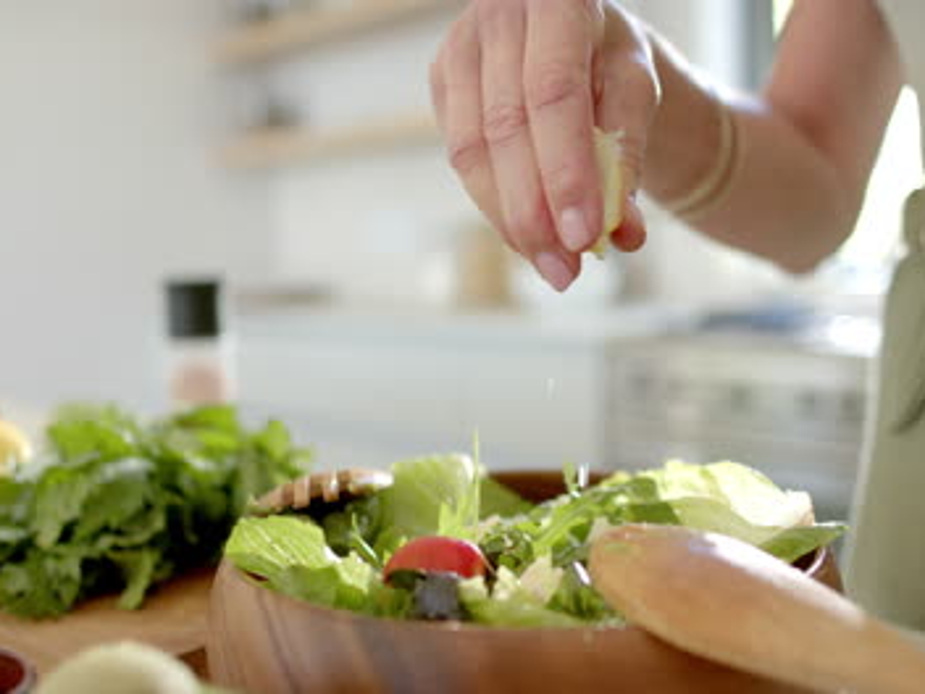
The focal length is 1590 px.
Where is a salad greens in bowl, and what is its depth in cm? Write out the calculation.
Pixel: (503, 540)
Edge pixels: (229, 561), (839, 524)
Apparent span = √((839 - 229)² + (561 - 524)²) = 611 px
Actual span ≈ 23.6 cm
Distance = focal length × actual span / apparent span = 1590 × 23.6 / 611 = 61.4 cm
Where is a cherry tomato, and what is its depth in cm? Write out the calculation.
Pixel: (437, 555)
Edge pixels: (390, 558), (482, 558)
Apparent span = 482 - 390 = 92 px
Actual span ≈ 3.3 cm
Distance = focal length × actual span / apparent span = 1590 × 3.3 / 92 = 57.0 cm
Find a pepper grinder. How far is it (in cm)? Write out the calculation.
Pixel: (198, 345)
Edge pixels: (193, 279), (201, 403)
Apparent span = √((201 - 193)² + (403 - 279)²) = 124 px
Actual span ≈ 9.9 cm
Distance = focal length × actual span / apparent span = 1590 × 9.9 / 124 = 126.9 cm
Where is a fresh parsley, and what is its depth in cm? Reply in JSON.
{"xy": [116, 506], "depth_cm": 80.1}
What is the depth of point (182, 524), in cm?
82.5
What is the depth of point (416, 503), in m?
0.690
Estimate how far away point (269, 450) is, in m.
0.875
